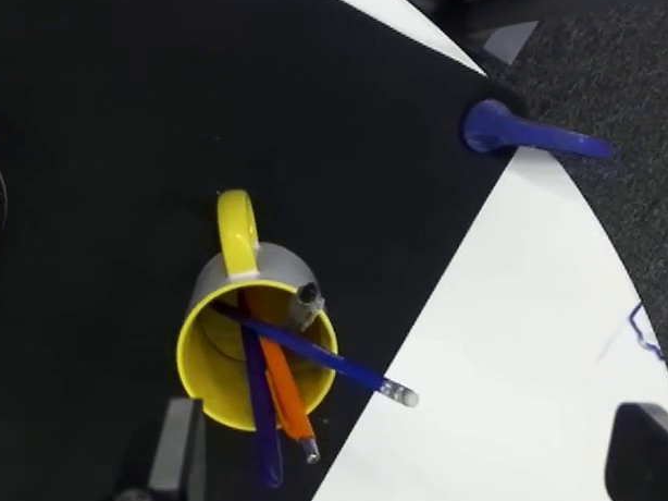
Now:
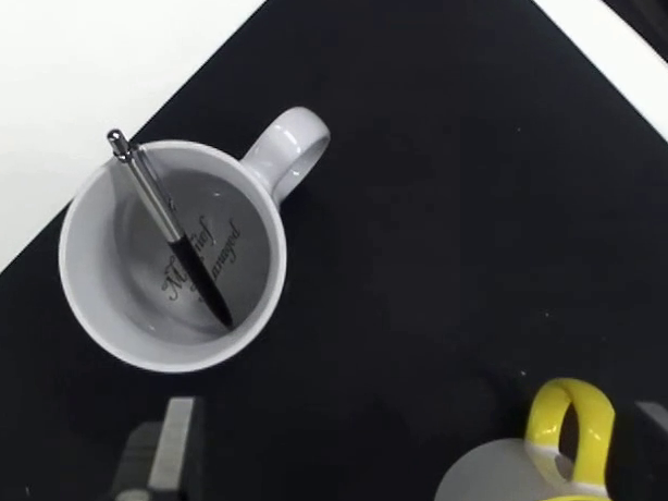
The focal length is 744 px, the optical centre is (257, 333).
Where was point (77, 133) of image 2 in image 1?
out of view
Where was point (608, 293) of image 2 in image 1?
[257, 101]
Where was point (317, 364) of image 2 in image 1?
[57, 245]
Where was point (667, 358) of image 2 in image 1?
[324, 137]
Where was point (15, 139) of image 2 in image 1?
out of view
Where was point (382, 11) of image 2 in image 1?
out of view
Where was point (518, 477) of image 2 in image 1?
[206, 283]
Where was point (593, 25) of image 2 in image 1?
out of view
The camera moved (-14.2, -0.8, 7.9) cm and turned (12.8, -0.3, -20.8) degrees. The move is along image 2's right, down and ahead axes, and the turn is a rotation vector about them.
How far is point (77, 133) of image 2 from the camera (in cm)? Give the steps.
Match in image 1: out of view, so can't triangulate
Depth ≈ 38.4 cm
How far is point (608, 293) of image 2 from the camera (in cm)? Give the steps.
Match in image 1: (257, 101)
Lens distortion: small
Corrected for the turn = (257, 101) rotated by (-12.8, 0.3, 20.8) degrees = (311, 286)
Parallax in x = 311 - 608 = -297 px
Pixels from centre = 311 - 257 = 54 px
Depth = (focal length × move right - pixels from centre × move ahead) / parallax = (744 × (-14.2) - 54 × 7.9) / (-297) = (-10564.8 - 426.6) / (-297) = -10991.4 / (-297) = 37.0 cm
